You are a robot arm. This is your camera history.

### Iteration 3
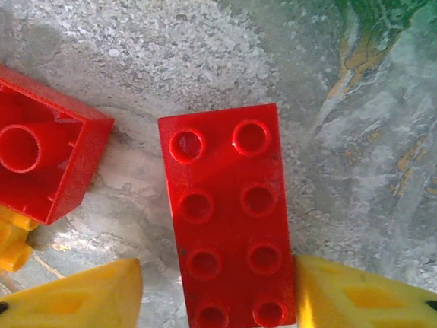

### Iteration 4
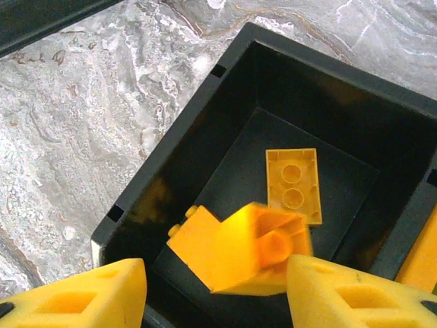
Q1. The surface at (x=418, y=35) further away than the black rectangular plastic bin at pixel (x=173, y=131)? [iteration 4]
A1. yep

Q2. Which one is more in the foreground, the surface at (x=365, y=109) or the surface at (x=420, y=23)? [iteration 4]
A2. the surface at (x=365, y=109)

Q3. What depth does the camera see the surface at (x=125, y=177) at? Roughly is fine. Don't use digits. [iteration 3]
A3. ten centimetres

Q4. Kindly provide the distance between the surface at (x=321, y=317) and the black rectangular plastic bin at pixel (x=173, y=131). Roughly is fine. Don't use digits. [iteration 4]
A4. eleven centimetres

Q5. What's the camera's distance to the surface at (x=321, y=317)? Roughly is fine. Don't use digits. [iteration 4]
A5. seven centimetres

